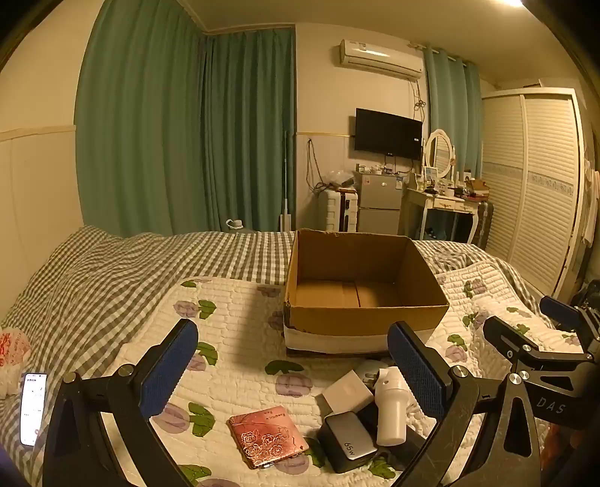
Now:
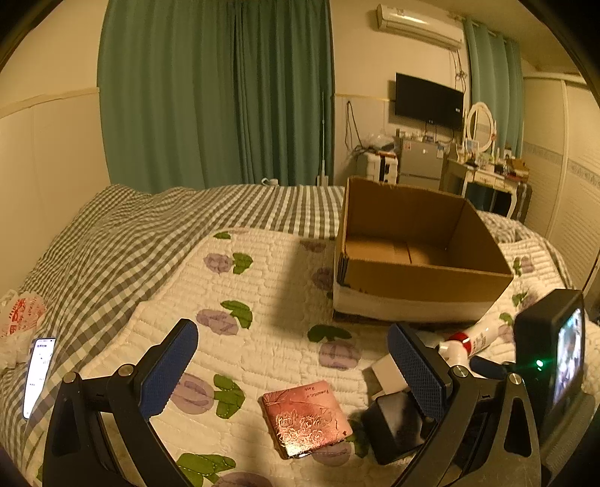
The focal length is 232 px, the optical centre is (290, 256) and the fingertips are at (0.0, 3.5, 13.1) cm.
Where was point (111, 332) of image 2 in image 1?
[101, 369]
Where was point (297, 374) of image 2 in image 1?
[258, 401]
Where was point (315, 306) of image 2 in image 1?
[271, 345]
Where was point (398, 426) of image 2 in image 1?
[347, 440]
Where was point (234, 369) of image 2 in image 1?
[204, 398]
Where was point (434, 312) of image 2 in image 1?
[377, 343]
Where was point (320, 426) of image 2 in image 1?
[279, 441]
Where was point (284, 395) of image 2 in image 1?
[246, 417]
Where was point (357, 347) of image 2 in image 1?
[309, 377]
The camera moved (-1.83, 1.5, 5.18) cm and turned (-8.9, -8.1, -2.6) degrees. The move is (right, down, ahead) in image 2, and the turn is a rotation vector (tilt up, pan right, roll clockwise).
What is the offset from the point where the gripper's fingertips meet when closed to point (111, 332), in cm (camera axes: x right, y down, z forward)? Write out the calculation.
Match in image 1: (101, 369)
Lens distortion: too large to triangulate
Depth by eye ≈ 16.5 cm
Right of the camera ≈ -17.3 cm
Down from the camera ≈ 7.4 cm
From the fingertips = (right, down, depth) - fingertips = (-17.3, 7.4, 16.5) - (0.0, 3.5, 13.1) = (-17.3, 3.9, 3.4) cm
Would closing now pinch that exact spot? no
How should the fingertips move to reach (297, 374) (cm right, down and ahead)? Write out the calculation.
Match in image 1: (258, 401)
Lens distortion: too large to triangulate
Depth by eye ≈ 21.7 cm
Right of the camera ≈ 0.8 cm
Down from the camera ≈ 12.2 cm
From the fingertips = (right, down, depth) - fingertips = (0.8, 12.2, 21.7) - (0.0, 3.5, 13.1) = (0.8, 8.7, 8.6) cm
Would closing now pinch that exact spot? no
